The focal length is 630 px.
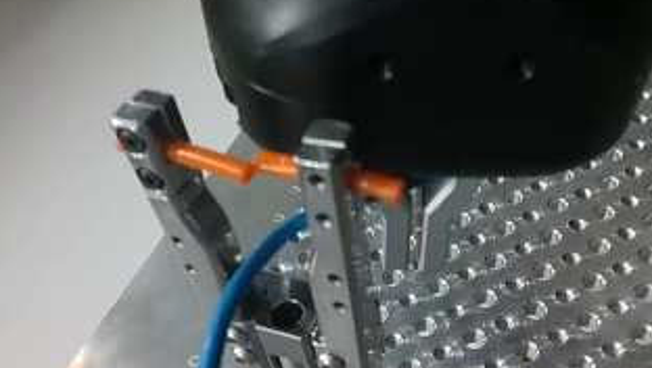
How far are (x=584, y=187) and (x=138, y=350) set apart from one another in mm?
215

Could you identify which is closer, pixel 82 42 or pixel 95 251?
pixel 95 251

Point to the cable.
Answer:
(212,343)

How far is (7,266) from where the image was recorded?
1.360 m

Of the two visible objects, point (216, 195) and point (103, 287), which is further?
point (103, 287)

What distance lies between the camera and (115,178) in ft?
4.884

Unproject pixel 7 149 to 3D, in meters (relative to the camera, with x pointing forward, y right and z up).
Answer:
(1.624, -0.778, 0.082)

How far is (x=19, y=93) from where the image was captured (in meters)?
1.778

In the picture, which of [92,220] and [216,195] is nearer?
[216,195]

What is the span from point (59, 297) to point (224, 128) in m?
0.526

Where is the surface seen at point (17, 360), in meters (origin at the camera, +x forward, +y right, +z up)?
(1.199, -0.568, -0.327)

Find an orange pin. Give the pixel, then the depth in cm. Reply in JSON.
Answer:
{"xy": [220, 164], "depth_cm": 8.8}

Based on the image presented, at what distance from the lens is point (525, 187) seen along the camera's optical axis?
0.306 m

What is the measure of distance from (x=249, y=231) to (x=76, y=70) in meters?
1.668

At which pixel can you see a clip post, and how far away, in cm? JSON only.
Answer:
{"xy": [335, 266], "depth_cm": 8.9}

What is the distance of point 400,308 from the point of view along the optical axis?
26.6 cm

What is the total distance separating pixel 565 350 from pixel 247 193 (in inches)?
6.53

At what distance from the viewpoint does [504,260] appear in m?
0.276

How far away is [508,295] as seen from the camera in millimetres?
261

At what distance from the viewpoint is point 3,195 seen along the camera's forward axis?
4.954ft
